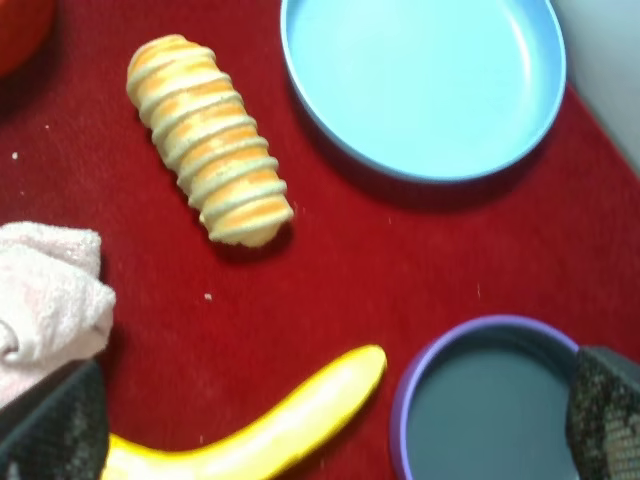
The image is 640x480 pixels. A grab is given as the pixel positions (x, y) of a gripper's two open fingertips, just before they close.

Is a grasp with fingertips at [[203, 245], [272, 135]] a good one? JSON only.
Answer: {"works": true}

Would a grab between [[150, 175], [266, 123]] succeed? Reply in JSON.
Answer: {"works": true}

